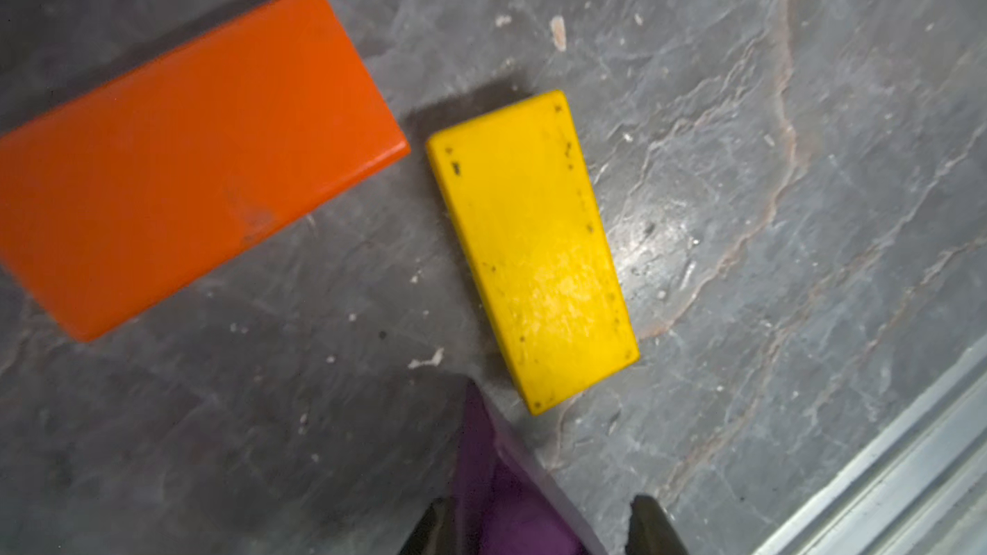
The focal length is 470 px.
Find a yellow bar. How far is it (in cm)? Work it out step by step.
Pixel: (531, 248)
Opposite edges: (491, 112), (591, 386)
Size in pixels = sqrt((591 - 491)**2 + (386 - 112)**2) = 292 px
Actual size ~ 5.9 cm
Depth = focal length * actual size / size in pixels = 470 * 5.9 / 292 = 9.5 cm
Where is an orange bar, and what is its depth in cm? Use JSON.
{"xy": [169, 160], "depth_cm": 7.3}
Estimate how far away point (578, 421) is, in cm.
12.4
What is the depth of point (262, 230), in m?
0.080
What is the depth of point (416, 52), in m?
0.095
